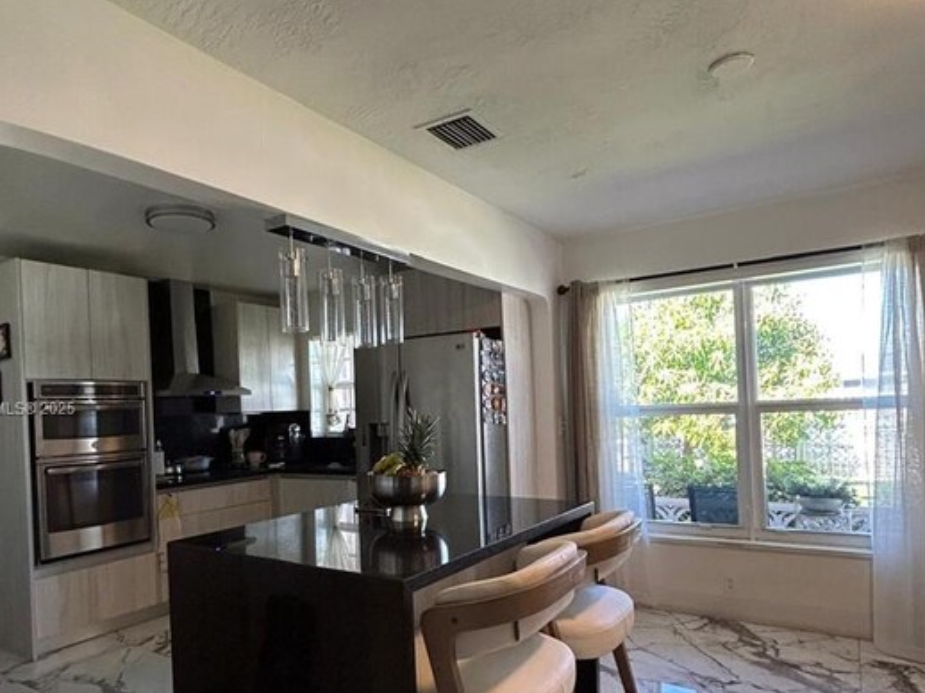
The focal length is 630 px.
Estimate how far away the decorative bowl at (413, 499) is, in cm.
218.4
